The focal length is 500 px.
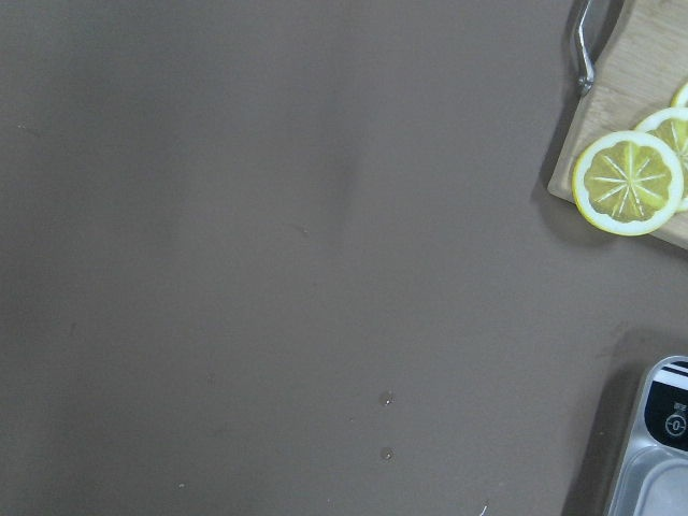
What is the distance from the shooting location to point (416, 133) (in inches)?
11.67

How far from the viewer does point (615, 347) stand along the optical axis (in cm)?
29.9

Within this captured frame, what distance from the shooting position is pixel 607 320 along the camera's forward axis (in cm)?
29.9

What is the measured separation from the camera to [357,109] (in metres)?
0.29

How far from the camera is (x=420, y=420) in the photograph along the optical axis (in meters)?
0.29

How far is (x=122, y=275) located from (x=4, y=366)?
84 mm

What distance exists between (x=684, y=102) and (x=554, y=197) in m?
0.09

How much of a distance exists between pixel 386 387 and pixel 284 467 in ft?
0.25

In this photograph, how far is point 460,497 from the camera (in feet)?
0.96

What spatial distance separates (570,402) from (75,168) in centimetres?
32.1

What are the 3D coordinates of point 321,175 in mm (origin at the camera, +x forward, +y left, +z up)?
(294, 13, 50)

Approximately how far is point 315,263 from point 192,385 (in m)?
0.10

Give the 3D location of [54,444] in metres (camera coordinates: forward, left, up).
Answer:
(0.286, 0.166, -0.105)

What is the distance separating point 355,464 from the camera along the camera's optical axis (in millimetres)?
292

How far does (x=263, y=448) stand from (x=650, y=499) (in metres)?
0.21

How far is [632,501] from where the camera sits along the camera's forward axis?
0.26m

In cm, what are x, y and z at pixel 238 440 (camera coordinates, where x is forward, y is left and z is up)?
(29.0, 6.2, -10.4)

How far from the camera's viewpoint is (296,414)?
0.29 meters
